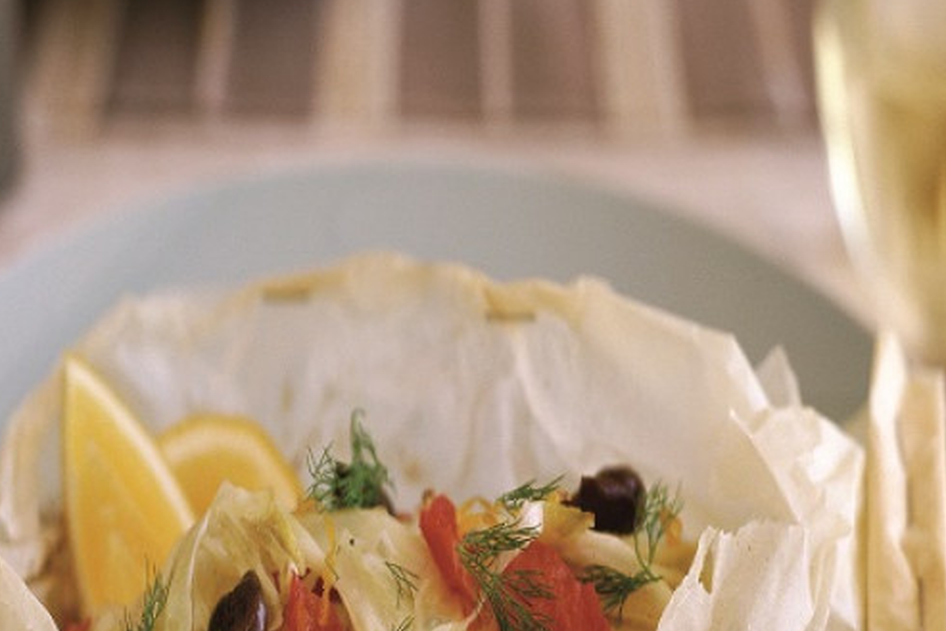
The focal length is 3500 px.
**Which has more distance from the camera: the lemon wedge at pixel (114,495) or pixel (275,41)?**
Pixel (275,41).

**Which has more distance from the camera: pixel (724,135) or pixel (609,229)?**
Pixel (724,135).

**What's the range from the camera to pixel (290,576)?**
Approximately 65.8 cm.

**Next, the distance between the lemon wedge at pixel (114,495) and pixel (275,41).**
About 34.0 cm apart.

